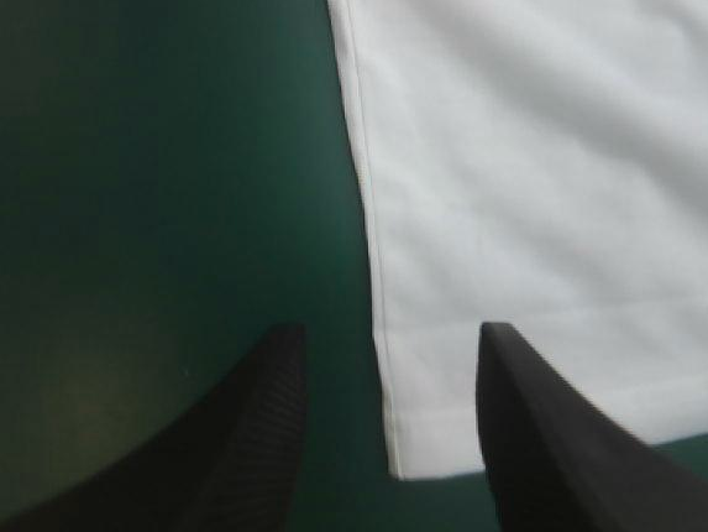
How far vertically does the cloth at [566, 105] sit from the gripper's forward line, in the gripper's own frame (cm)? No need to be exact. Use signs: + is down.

-3

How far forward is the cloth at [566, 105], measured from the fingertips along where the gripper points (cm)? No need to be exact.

12

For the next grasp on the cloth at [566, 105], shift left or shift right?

right

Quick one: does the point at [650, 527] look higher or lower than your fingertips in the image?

lower

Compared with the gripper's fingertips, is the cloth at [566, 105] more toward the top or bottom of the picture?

top

